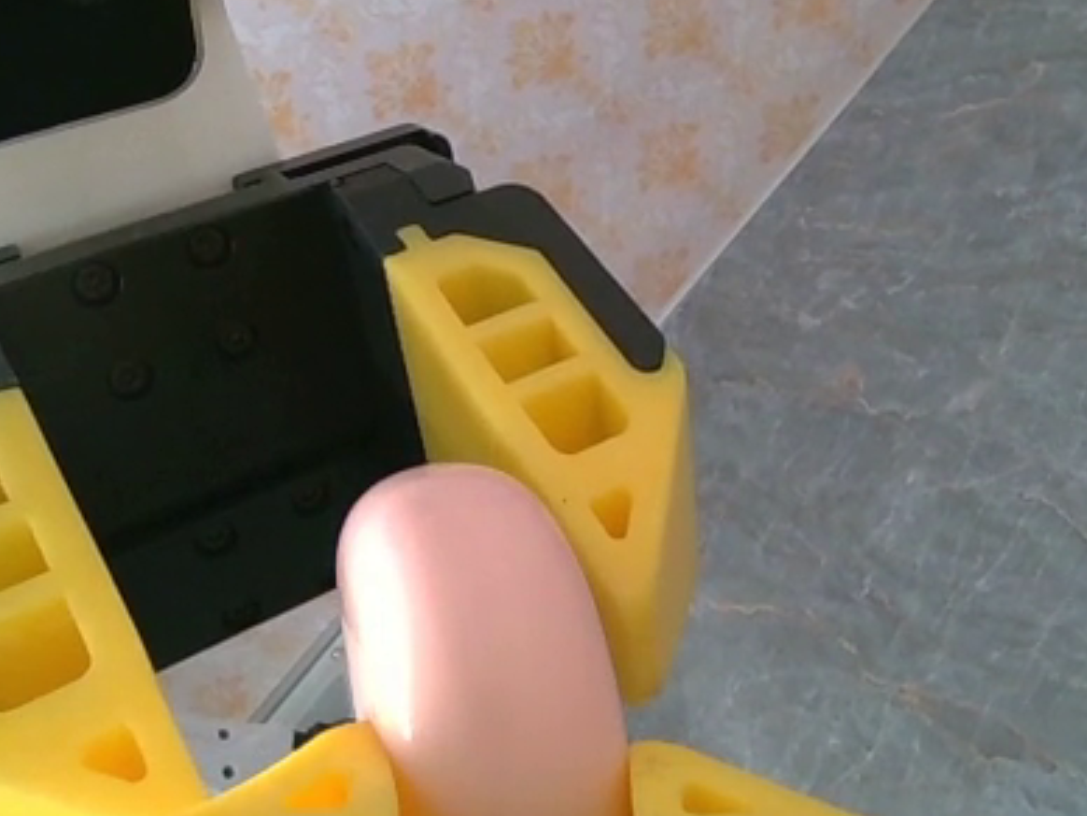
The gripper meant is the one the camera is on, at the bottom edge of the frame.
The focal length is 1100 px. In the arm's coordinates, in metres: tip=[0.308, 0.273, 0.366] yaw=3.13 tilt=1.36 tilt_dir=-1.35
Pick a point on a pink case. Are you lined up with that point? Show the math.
Pink case: pixel (474, 618)
Going straight down, the gripper lands at: (531, 795)
Gap right in the image ≈ 0.009 m, ignoring height (the point only appears left of the landing spot because of the viewpoint)
Gap up in the image ≈ 0.007 m
Image right, in the arm's axes = (cos(yaw), sin(yaw)) = (cos(3.13), sin(3.13)) = (-1.000, 0.012)
Image up, in the arm's axes = (-sin(yaw), cos(yaw)) = (-0.012, -1.000)
Move = gap right × image right + gap up × image up = 0.009 × (-1.000, 0.012) + 0.007 × (-0.012, -1.000) = (-0.009, -0.007) m
Target = tip + move = (0.308, 0.273) + (-0.009, -0.007) = (0.299, 0.266) m
Distance to move = √((-0.009)² + (-0.007)²) = 0.011 m
Lined up (within 0.02 m)? 0.011 < 0.02, so yes
